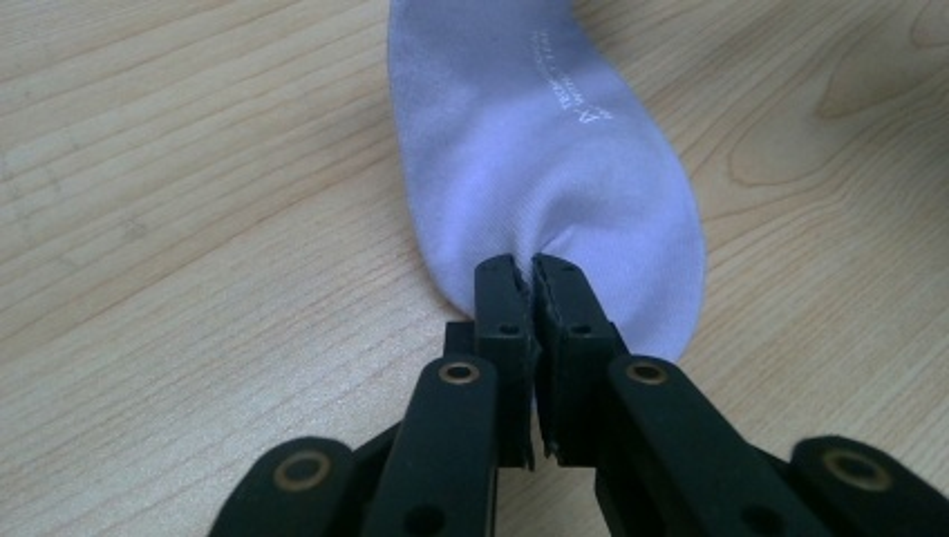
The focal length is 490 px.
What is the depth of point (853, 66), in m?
0.161
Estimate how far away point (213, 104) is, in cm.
13.4
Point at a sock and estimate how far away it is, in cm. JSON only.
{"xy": [542, 166], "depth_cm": 10.5}
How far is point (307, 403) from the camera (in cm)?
10.7
